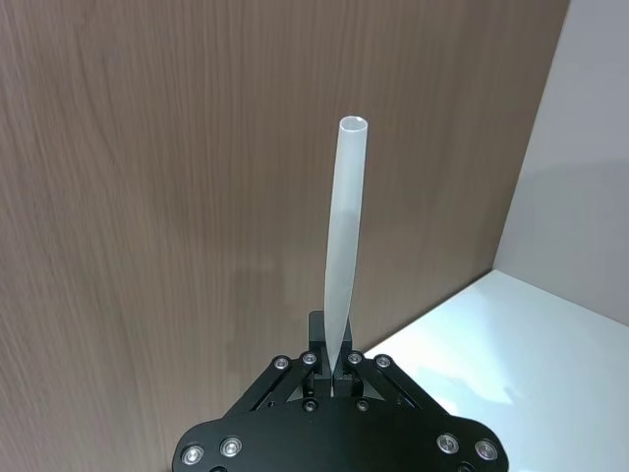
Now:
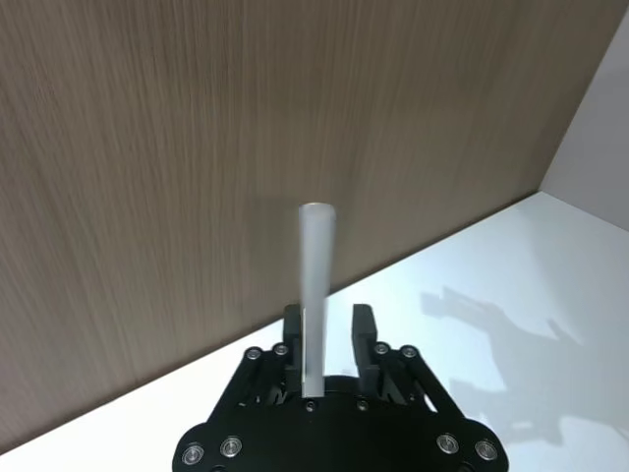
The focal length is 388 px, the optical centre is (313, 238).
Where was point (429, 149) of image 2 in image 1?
[388, 256]
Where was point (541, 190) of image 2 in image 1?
[494, 268]
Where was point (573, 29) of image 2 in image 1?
[486, 153]
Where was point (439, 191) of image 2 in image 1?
[402, 284]
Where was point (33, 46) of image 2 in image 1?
[125, 248]
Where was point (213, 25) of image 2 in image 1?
[227, 212]
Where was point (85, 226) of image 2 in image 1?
[142, 351]
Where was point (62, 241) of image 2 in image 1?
[127, 363]
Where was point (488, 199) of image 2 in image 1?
[448, 282]
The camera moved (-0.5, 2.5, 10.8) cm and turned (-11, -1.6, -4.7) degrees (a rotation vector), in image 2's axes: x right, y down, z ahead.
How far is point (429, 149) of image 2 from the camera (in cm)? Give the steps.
In image 1: (388, 256)
Lens distortion: small
Without the rotation = (388, 256) rotated by (11, 1.6, 4.7) degrees = (401, 188)
Disparity in y = 188 − 149 = 39 px
Pixels from centre = 188 − 238 = -50 px
Depth = (focal length × move down − pixels from centre × move ahead) / disparity = (388 × 2.5 − (-50) × 10.8) / 39 = (970 − (-540)) / 39 = 1510 / 39 = 38.7 cm
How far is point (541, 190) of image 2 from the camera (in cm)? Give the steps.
In image 1: (494, 268)
Lens distortion: small
Without the rotation = (494, 268) rotated by (11, 1.6, 4.7) degrees = (507, 209)
Disparity in x = 507 − 541 = -34 px
Pixels from centre = 507 − 313 = 194 px
Depth = (focal length × move right − pixels from centre × move ahead) / disparity = (388 × (-0.5) − 194 × 10.8) / (-34) = (-194 − 2095.2) / (-34) = -2289.2 / (-34) = 67.3 cm
